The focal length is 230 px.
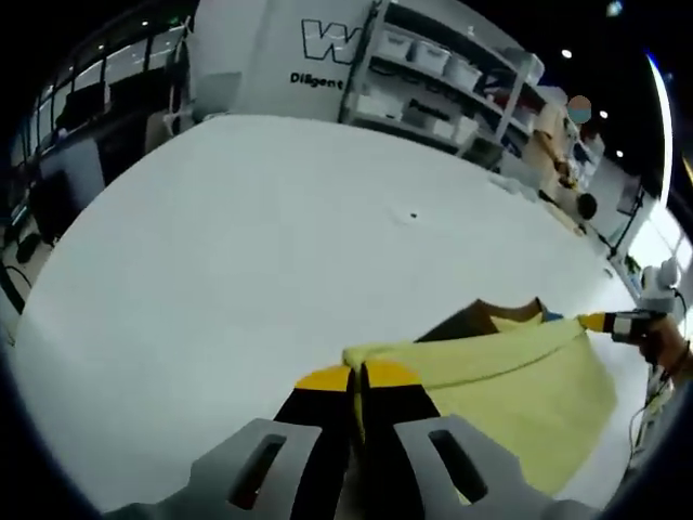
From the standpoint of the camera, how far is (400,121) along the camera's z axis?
160.3cm

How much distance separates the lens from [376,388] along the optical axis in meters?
0.081

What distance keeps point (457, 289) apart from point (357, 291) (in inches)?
4.06

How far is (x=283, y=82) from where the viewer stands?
1677 millimetres

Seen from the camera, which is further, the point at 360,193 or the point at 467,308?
the point at 360,193

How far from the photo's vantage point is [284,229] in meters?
0.213

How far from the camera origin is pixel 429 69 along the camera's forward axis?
1.316 metres

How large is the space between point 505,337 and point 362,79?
6.070 ft

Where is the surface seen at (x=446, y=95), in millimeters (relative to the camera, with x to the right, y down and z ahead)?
(1087, -1868, 1976)

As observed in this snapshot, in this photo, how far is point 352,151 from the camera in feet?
1.519

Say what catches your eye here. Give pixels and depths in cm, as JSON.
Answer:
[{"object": "pale yellow fabric garment", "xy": [520, 379], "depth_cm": 12.5}]

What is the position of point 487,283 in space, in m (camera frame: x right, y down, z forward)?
(0.155, 0.027, 0.228)

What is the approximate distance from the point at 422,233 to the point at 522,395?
0.209 m

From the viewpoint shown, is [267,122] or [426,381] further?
[267,122]

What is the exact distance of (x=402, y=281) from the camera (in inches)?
7.79

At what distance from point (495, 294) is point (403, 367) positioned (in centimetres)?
18.3

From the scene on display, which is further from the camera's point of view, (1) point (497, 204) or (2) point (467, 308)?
(1) point (497, 204)

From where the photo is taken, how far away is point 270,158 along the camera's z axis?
338 mm
